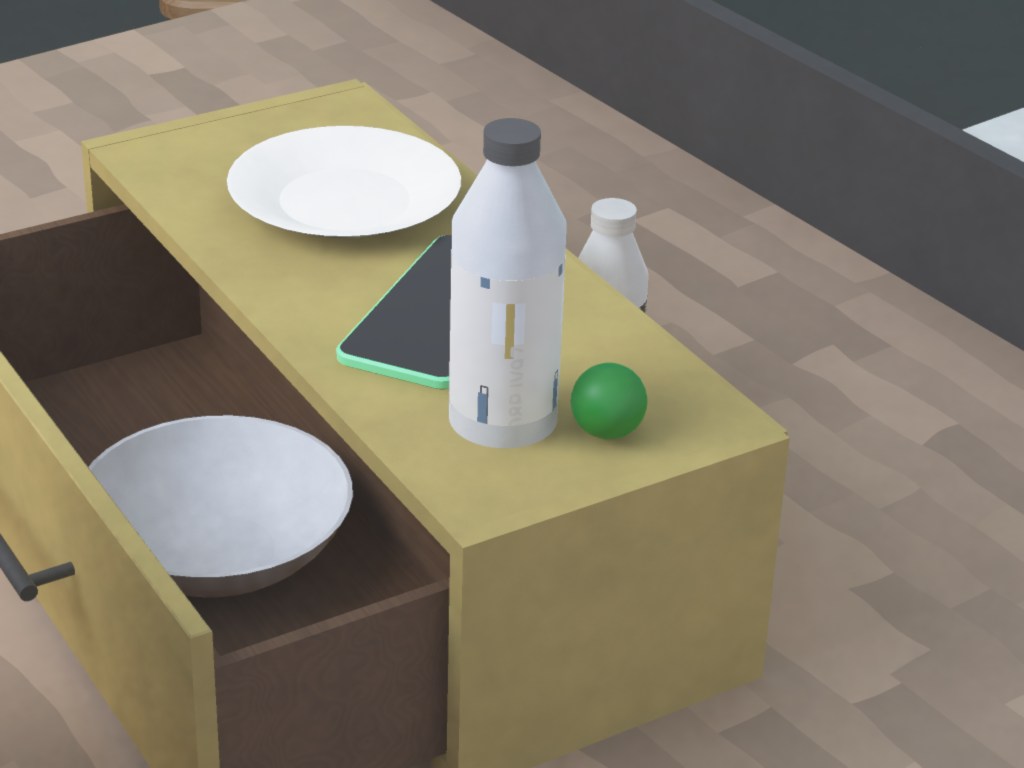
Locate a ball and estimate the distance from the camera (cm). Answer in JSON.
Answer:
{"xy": [609, 401], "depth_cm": 125.0}

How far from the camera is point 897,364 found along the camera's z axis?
168.0 cm

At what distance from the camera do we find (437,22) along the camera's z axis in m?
2.165

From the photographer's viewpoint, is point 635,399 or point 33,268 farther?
point 33,268

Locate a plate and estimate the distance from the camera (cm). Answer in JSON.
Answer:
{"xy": [344, 181], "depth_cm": 151.6}

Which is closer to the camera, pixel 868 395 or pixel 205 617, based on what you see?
pixel 205 617

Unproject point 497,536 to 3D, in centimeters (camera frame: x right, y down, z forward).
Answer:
(-0.8, 8.0, 119.9)

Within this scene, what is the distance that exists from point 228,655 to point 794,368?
0.624 metres

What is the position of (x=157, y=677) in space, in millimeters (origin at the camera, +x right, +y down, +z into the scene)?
(-189, 156, 1217)

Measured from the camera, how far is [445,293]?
54.73 inches

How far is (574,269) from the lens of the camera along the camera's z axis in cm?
143.5

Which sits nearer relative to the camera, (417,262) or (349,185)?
(417,262)

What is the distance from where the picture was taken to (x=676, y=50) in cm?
192.3

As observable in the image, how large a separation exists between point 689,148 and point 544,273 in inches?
29.99

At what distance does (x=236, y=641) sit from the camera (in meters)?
1.368

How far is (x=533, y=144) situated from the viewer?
1.188 m

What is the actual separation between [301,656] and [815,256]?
74.7 cm

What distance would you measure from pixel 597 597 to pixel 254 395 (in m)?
0.413

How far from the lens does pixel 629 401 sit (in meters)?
1.253
